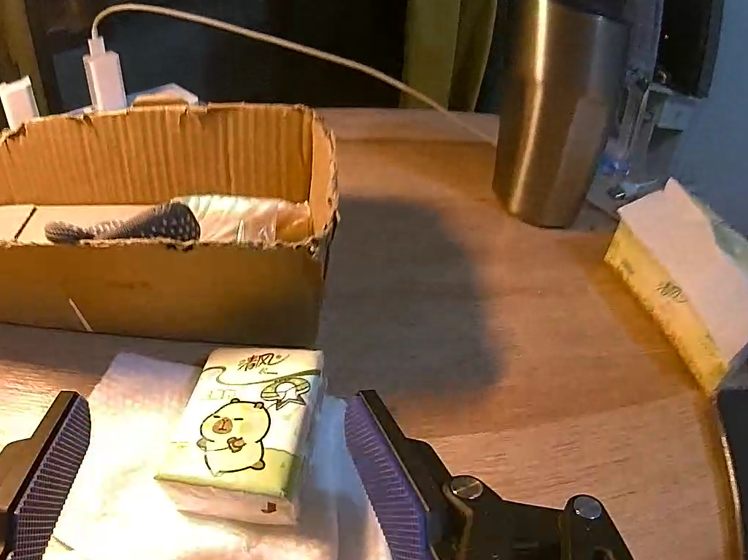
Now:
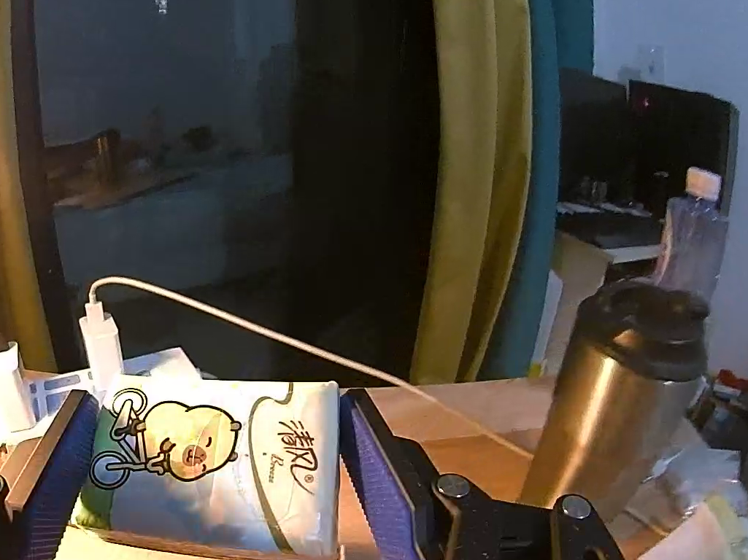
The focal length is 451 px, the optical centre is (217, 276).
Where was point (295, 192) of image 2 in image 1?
out of view
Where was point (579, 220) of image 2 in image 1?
hidden
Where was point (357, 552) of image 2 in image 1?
[350, 200]
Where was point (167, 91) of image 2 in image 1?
out of view
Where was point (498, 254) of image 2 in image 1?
[472, 51]
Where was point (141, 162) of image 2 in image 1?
out of view
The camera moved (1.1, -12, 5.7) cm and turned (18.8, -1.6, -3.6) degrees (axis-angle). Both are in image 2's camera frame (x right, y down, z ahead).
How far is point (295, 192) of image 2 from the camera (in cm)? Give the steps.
In image 1: out of view, so can't triangulate
Estimated depth ≈ 75.6 cm
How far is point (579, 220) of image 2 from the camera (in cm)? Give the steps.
In image 1: hidden, so can't triangulate
Estimated depth ≈ 80.6 cm
